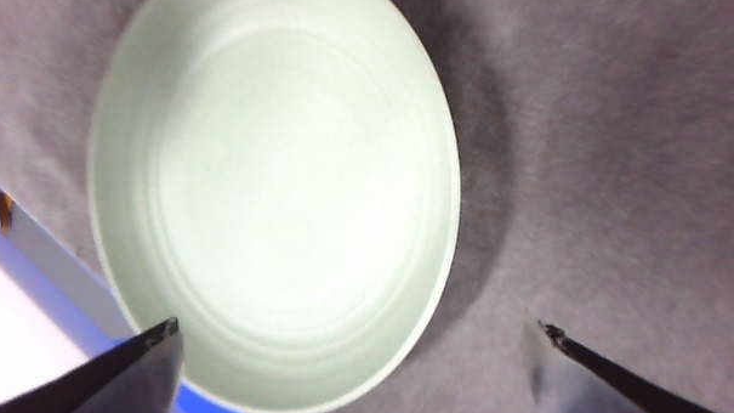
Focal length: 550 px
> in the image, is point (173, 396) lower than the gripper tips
Yes.
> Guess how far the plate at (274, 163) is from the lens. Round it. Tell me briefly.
About 10 in.
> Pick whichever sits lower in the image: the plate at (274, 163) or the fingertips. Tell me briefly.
The fingertips are lower in the image.
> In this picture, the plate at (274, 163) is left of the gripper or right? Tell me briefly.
Left.
